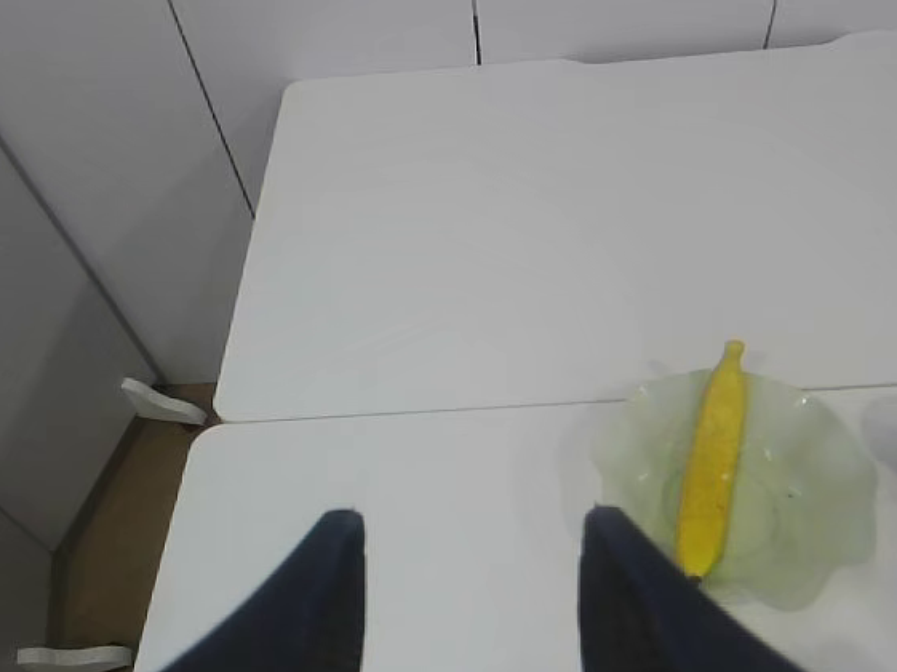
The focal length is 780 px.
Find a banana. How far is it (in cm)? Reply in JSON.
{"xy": [710, 464], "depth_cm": 65.3}
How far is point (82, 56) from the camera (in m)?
1.126
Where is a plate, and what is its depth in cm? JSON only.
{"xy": [822, 482], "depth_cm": 64.8}
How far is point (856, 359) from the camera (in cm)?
74.9
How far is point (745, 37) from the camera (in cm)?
110.5
